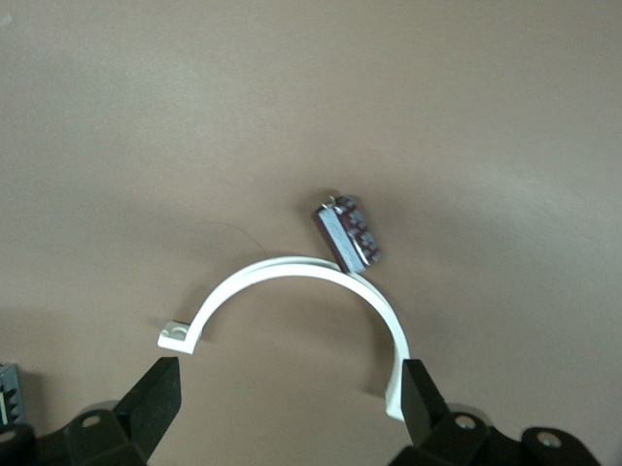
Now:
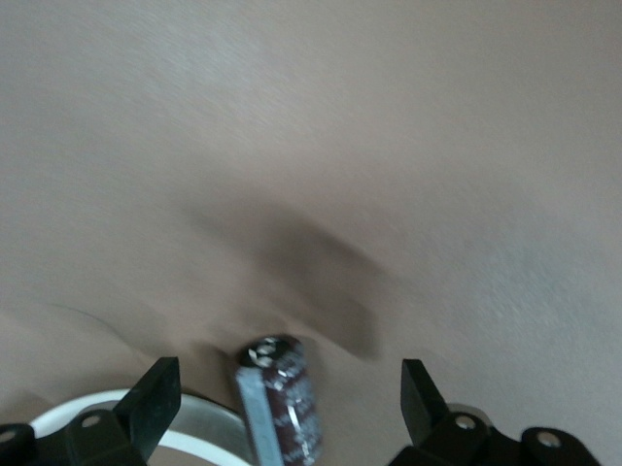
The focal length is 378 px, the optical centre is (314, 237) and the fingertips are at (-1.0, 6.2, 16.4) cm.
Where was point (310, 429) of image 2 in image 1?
[370, 239]
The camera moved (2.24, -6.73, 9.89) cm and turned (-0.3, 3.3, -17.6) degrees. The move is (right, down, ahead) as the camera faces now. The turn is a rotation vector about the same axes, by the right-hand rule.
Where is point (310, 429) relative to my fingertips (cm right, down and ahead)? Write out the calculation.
Match in image 1: (370, 239)
Lens distortion: small
Corrected for the turn = (370, 239) rotated by (0.3, -3.3, 17.6) degrees = (345, 250)
Parallax in y = 250 - 429 = -179 px
Pixels from centre = 250 - 237 = 13 px
Depth = (focal length * move down - pixels from centre * move ahead) / parallax = (378 * (-6.73) - 13 * 9.89) / (-179) = (-2543.94 - 128.57) / (-179) = -2672.51 / (-179) = 14.9 cm
Right of the camera = (x - centre x) * depth / focal length = (310 - 314) * 14.9 / 378 = -0.2 cm
Down from the camera = (y - centre y) * depth / focal length = (429 - 237) * 14.9 / 378 = 7.6 cm
From the fingertips = (right, down, depth) - fingertips = (-0.2, 7.6, 14.9) - (-1.0, 6.2, 16.4) = (0.8, 1.4, -1.5) cm
Is that point where the fingertips would close? maybe
